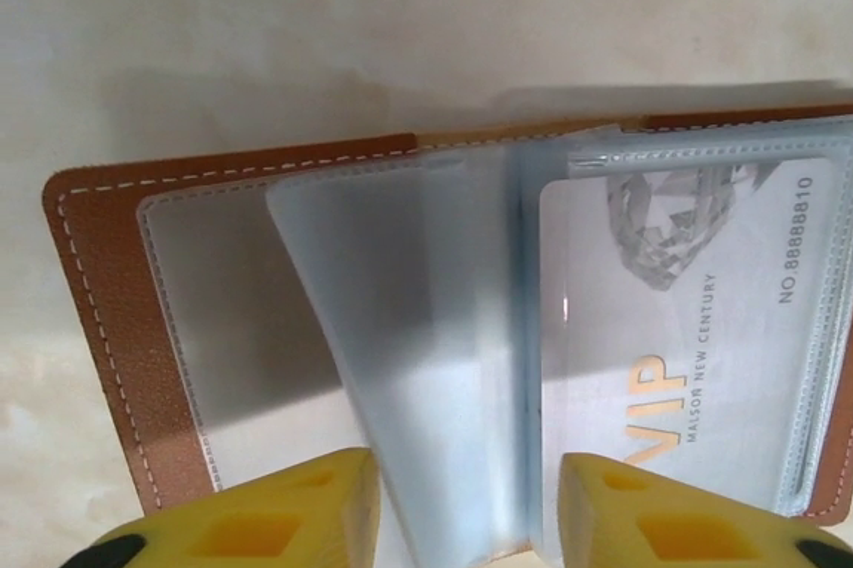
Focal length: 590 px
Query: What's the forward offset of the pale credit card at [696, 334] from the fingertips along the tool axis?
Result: Approx. 2.7 cm
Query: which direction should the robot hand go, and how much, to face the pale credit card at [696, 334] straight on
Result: 4.4 cm to the right, 1.0 cm up
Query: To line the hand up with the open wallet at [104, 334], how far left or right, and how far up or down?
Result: 6.0 cm to the left, 2.0 cm up
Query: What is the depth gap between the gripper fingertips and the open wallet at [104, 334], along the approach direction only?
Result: Approx. 1.1 cm
